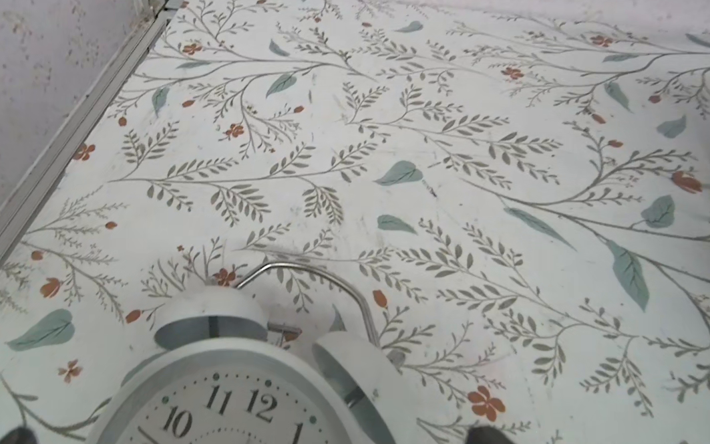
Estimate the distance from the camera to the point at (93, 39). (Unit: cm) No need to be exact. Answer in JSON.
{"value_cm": 38}
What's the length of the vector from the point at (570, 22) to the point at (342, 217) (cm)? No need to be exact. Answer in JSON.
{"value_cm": 29}
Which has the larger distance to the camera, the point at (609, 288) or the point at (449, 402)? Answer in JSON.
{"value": "point at (609, 288)"}
